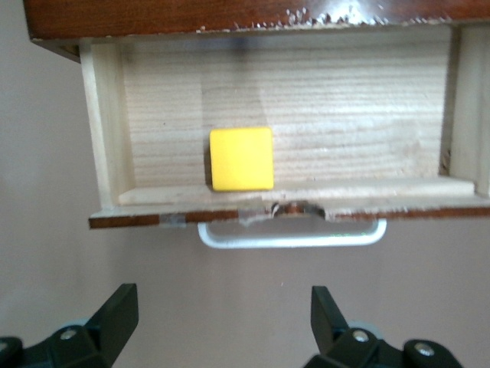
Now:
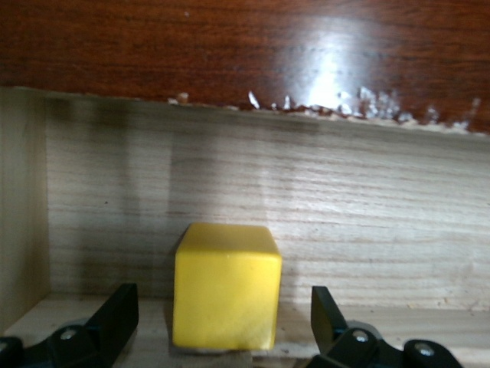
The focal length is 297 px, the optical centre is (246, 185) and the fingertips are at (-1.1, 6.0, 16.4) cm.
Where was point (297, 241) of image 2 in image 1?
[289, 137]
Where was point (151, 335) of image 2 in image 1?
[201, 193]
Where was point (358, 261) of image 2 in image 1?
[334, 147]
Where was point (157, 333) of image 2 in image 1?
[204, 192]
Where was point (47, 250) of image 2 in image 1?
[131, 158]
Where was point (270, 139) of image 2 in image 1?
[263, 69]
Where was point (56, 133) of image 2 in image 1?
[130, 82]
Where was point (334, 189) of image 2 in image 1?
[311, 97]
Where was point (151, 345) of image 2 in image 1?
[201, 195]
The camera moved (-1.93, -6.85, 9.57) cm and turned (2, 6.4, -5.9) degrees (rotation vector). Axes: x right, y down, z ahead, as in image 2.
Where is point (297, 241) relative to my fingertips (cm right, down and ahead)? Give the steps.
Match in image 1: (289, 137)
Lens distortion: small
With the camera's turn undone = (289, 137) rotated by (-2, -6.4, 5.9) degrees = (260, 151)
Parallax in y = 151 - 241 = -90 px
Pixels from centre = 151 - 185 = -34 px
Depth = (focal length * move down - pixels from centre * move ahead) / parallax = (297 * (-6.85) - (-34) * 9.57) / (-90) = (-2034.45 - (-325.38)) / (-90) = -1709.07 / (-90) = 19.0 cm
Right of the camera = (x - centre x) * depth / focal length = (297 - 246) * 19.0 / 297 = 3.3 cm
Down from the camera = (y - centre y) * depth / focal length = (241 - 185) * 19.0 / 297 = 3.6 cm
Offset = (right, down, depth) - fingertips = (3.3, 3.6, 19.0) - (-1.1, 6.0, 16.4) = (4.4, -2.4, 2.6) cm
Would the fingertips close on that exact spot? no
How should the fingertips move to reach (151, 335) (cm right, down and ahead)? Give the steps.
Match in image 1: (201, 193)
Lens distortion: small
With the camera's turn undone = (201, 193) rotated by (-2, -6.4, 5.9) degrees = (165, 197)
Parallax in y = 197 - 335 = -138 px
Pixels from centre = 197 - 185 = 12 px
Depth = (focal length * move down - pixels from centre * move ahead) / parallax = (297 * (-6.85) - 12 * 9.57) / (-138) = (-2034.45 - 114.84) / (-138) = -2149.29 / (-138) = 15.6 cm
Right of the camera = (x - centre x) * depth / focal length = (151 - 246) * 15.6 / 297 = -5.0 cm
Down from the camera = (y - centre y) * depth / focal length = (335 - 185) * 15.6 / 297 = 7.9 cm
Offset = (right, down, depth) - fingertips = (-5.0, 7.9, 15.6) - (-1.1, 6.0, 16.4) = (-3.9, 1.9, -0.8) cm
Would the fingertips close on that exact spot? maybe
